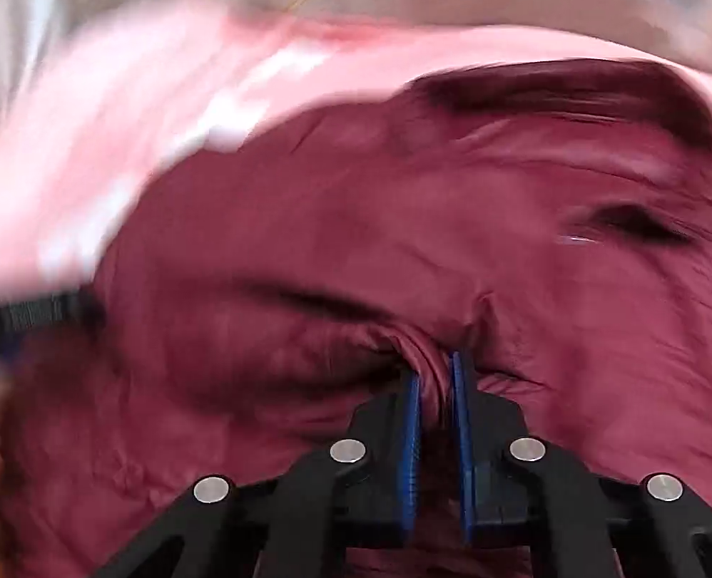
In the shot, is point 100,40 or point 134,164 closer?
point 134,164

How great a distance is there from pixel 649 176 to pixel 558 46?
0.248 meters

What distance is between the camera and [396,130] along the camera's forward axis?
0.934 feet

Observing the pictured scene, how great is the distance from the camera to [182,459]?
0.498ft

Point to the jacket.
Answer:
[509,276]

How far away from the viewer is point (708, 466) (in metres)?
0.108

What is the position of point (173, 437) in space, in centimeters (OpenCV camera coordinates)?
(-7.5, 5.9, 15.9)

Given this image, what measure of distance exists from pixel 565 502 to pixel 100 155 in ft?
1.640

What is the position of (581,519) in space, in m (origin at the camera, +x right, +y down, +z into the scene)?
(0.033, 0.038, 0.057)

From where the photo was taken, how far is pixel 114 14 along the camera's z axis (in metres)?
0.540

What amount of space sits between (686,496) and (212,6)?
70.5cm

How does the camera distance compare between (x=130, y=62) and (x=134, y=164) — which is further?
(x=130, y=62)

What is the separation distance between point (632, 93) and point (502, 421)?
0.909ft

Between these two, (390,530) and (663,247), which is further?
(663,247)

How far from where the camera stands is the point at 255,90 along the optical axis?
1.502 feet

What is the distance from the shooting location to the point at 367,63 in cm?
45.0

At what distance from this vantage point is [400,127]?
11.19 inches

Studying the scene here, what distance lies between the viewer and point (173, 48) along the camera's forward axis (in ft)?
1.616
